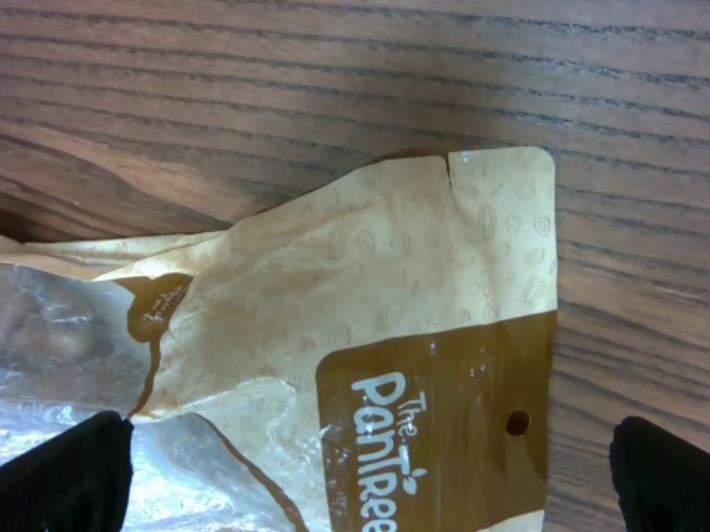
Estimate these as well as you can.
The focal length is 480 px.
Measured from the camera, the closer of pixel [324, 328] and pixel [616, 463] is pixel [616, 463].
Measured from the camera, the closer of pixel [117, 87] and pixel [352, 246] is pixel [352, 246].
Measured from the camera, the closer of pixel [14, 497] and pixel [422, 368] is pixel [14, 497].
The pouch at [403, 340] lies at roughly 120 mm from the camera.
